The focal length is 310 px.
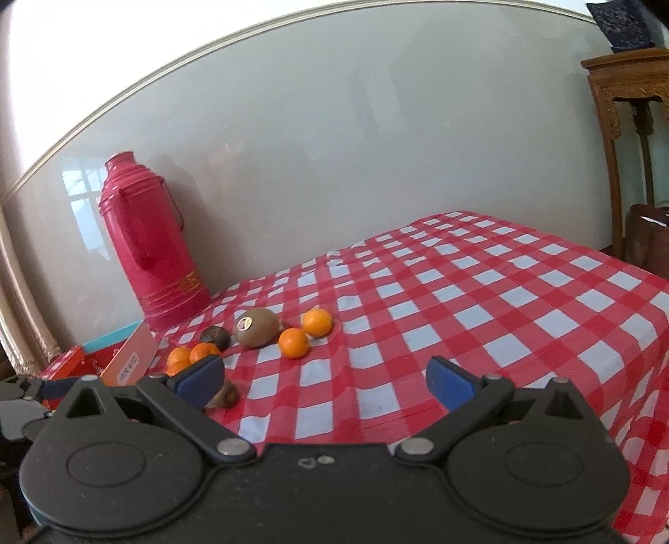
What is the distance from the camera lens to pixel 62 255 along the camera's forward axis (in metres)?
0.63

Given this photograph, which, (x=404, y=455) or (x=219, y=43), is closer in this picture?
(x=404, y=455)

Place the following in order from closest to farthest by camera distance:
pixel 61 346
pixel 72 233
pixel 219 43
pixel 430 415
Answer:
pixel 430 415
pixel 219 43
pixel 72 233
pixel 61 346

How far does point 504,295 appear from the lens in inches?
11.16

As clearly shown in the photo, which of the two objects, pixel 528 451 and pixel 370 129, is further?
pixel 370 129

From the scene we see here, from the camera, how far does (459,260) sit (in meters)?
0.40

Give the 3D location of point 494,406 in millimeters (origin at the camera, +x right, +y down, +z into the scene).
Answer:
(44, 32, 69)

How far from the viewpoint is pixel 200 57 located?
51.3 centimetres

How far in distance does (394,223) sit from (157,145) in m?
0.56

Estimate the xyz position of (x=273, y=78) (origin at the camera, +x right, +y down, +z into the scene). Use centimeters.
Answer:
(-11.2, -43.1, 54.6)

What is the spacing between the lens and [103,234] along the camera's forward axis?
622 mm

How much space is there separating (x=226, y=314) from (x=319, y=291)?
16.2 centimetres

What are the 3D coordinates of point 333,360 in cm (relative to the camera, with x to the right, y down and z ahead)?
(0.6, 7.3, 29.2)

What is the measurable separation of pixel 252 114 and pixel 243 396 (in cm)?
55.0

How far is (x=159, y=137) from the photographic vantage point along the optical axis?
1.857ft

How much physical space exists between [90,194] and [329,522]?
0.84 metres

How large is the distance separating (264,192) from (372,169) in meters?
0.23

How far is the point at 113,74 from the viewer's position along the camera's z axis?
1.648 feet

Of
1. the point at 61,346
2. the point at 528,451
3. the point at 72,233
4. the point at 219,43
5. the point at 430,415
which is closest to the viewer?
the point at 528,451

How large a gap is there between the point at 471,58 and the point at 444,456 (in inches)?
32.00

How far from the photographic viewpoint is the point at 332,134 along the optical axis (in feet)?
1.95

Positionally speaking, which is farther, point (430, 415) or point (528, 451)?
point (430, 415)

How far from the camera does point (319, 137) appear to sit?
594mm
